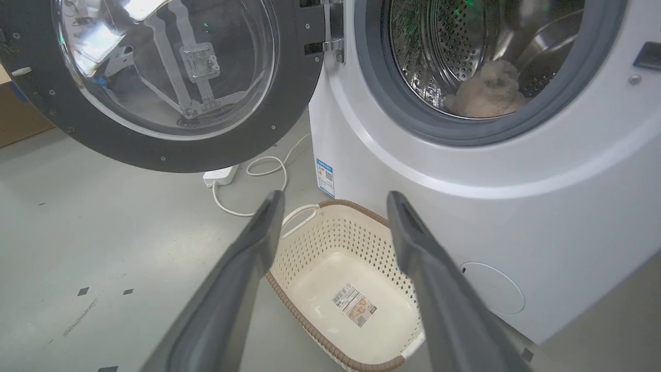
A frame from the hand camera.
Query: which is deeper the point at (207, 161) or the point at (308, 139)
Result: The point at (308, 139).
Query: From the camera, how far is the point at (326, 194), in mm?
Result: 798 millimeters.
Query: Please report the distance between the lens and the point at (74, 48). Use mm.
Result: 313 millimeters.
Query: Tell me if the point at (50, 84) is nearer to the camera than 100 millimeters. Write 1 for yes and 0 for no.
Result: 0
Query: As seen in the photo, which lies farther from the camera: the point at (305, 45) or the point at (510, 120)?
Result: The point at (305, 45).
